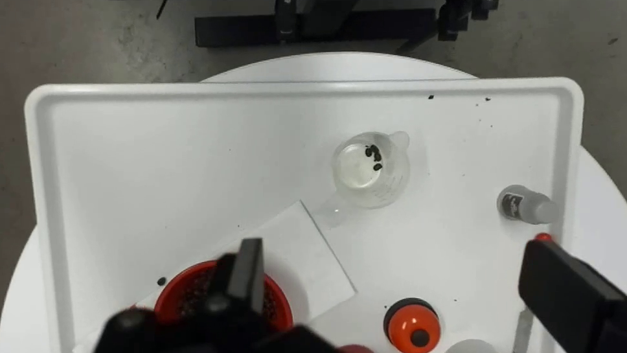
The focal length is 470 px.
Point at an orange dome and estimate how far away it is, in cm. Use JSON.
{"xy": [410, 322], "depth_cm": 60.4}
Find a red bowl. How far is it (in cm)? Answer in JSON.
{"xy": [169, 297], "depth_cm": 57.8}
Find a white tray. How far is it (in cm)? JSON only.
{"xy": [158, 164], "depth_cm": 59.7}
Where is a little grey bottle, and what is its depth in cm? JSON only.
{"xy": [523, 204], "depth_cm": 56.1}
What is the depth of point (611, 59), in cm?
134.7
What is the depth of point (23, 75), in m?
1.314
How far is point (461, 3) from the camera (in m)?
0.543
